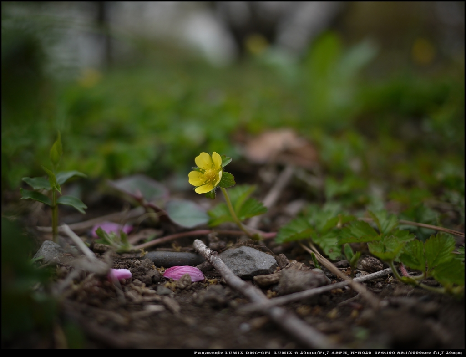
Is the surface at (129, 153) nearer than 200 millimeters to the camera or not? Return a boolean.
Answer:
false
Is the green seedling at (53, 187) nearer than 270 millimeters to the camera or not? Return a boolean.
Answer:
true
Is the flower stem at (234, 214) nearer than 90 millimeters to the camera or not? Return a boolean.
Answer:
false
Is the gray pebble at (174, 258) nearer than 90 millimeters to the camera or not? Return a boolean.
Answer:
false
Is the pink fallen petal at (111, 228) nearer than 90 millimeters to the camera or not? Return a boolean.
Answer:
false
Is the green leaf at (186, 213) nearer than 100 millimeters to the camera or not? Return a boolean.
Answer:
false
